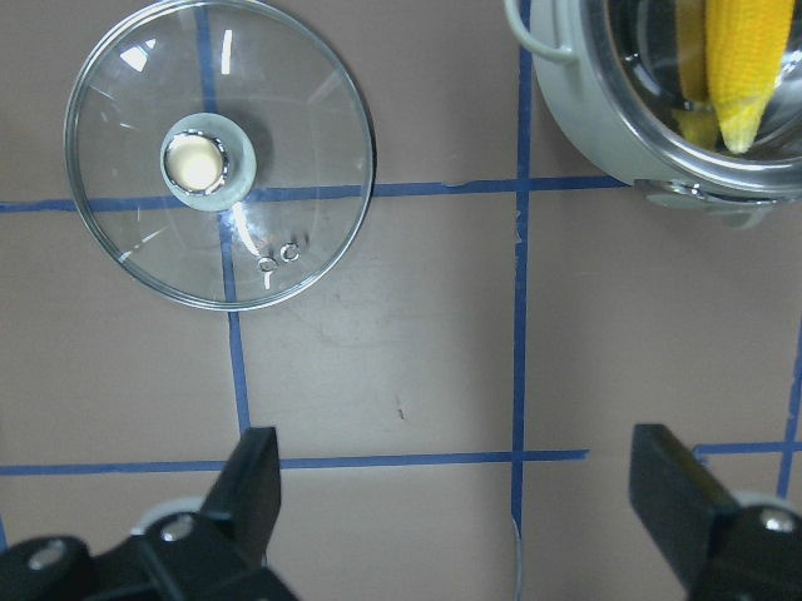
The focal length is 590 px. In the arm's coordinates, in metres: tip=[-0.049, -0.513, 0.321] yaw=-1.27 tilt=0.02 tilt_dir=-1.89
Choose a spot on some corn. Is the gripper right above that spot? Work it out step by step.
Corn: pixel (747, 31)
Where the gripper would land: (428, 260)
Error right in the picture ≈ 0.195 m
Error up in the picture ≈ 0.151 m
Picture right, in the arm's axes = (cos(yaw), sin(yaw)) = (cos(-1.27), sin(-1.27)) = (0.296, -0.955)
Picture up, in the arm's axes = (-sin(yaw), cos(yaw)) = (0.955, 0.296)
Move = error right * picture right + error up * picture up = 0.195 * (0.296, -0.955) + 0.151 * (0.955, 0.296) = (0.202, -0.142) m
Goal = tip + move = (-0.049, -0.513) + (0.202, -0.142) = (0.153, -0.655) m
Distance to move = sqrt(0.202^2 + (-0.142)^2) = 0.247 m
Lined up (within 0.02 m)? 0.247 >= 0.02, so no
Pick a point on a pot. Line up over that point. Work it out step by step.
Pot: pixel (605, 55)
Where the gripper would land: (428, 260)
Error right in the picture ≈ 0.095 m
Error up in the picture ≈ 0.130 m
Picture right, in the arm's axes = (cos(yaw), sin(yaw)) = (cos(-1.27), sin(-1.27)) = (0.296, -0.955)
Picture up, in the arm's axes = (-sin(yaw), cos(yaw)) = (0.955, 0.296)
Move = error right * picture right + error up * picture up = 0.095 * (0.296, -0.955) + 0.130 * (0.955, 0.296) = (0.152, -0.052) m
Goal = tip + move = (-0.049, -0.513) + (0.152, -0.052) = (0.103, -0.565) m
Distance to move = sqrt(0.152^2 + (-0.052)^2) = 0.161 m
Lined up already (within 0.02 m)? 0.161 >= 0.02, so no
